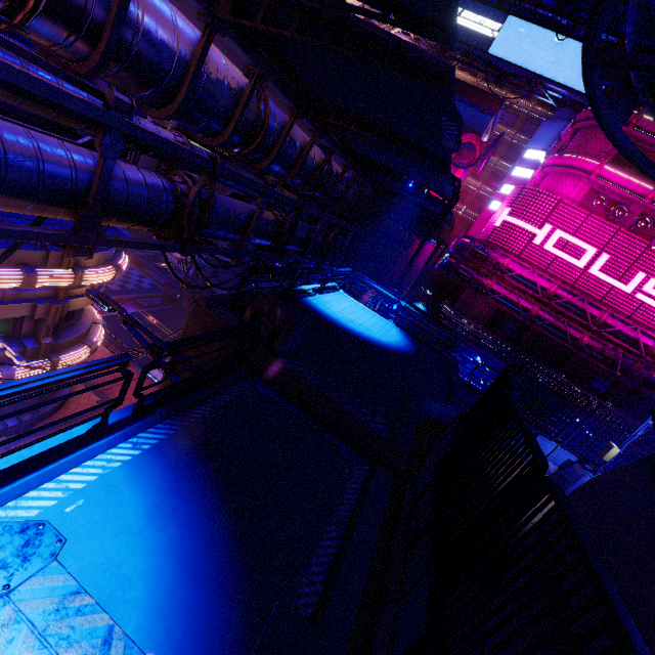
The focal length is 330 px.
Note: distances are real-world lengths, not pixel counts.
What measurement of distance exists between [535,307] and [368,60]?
112ft

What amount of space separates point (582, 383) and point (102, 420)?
43.2 m

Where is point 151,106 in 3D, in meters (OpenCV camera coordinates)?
(-3.54, -4.45, 6.61)

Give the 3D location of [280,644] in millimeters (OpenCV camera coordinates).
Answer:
(-408, 2775, 2869)

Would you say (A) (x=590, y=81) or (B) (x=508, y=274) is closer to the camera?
(A) (x=590, y=81)

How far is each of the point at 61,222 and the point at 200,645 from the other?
10.7 m

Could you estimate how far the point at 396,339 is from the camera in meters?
13.9

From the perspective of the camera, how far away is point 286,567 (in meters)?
4.13

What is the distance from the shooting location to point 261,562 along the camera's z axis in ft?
13.2

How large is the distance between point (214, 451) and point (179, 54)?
6.86 metres

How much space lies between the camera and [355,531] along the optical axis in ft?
16.2

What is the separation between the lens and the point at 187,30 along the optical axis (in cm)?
592

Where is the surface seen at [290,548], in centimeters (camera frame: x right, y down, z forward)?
(-50, 295, 438)

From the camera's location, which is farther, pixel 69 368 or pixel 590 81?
pixel 590 81

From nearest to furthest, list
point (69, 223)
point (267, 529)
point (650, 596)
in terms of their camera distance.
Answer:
point (650, 596)
point (267, 529)
point (69, 223)

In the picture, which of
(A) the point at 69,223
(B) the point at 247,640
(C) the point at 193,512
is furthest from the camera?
(A) the point at 69,223

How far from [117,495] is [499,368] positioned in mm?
26972

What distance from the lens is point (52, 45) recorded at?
4734 mm

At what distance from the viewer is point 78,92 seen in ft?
18.6

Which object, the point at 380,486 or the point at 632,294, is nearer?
the point at 380,486

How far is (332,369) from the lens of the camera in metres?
8.18

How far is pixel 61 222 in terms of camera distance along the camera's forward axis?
9.31 meters

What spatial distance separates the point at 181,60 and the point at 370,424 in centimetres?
775
